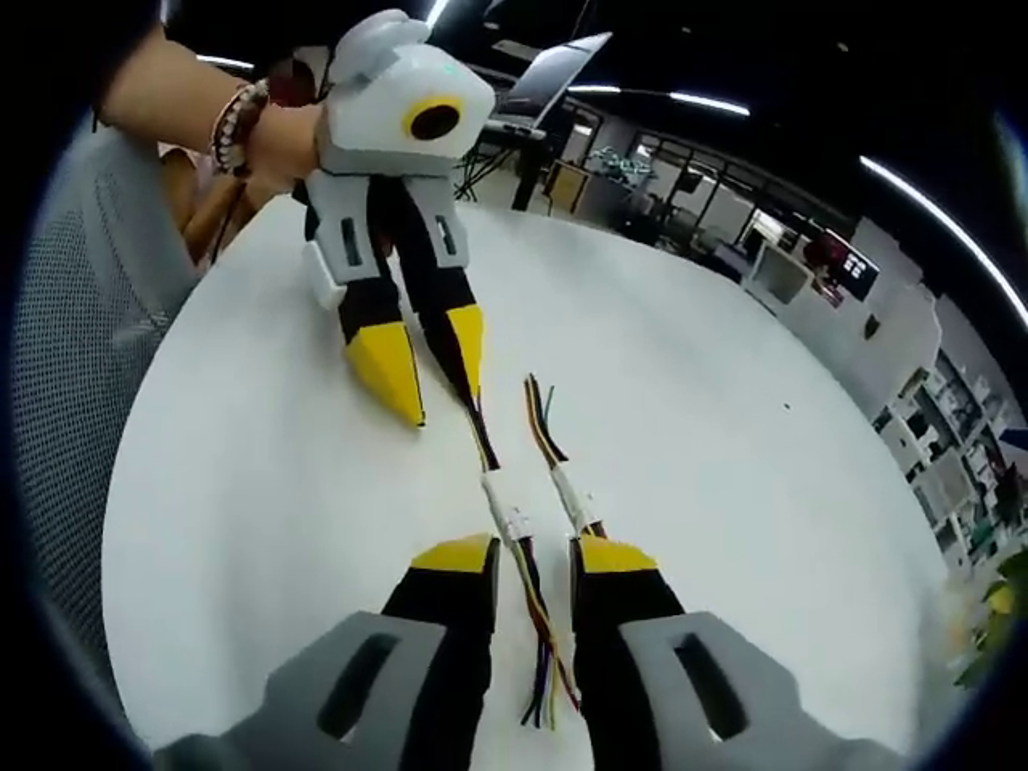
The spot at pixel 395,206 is 7.9 centimetres above the tabletop.
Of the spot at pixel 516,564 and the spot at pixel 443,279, the spot at pixel 516,564 is lower.
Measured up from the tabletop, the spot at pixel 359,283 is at 5.8 centimetres.
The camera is 13.1 centimetres above the tabletop.
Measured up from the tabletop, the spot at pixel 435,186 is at 9.3 centimetres.
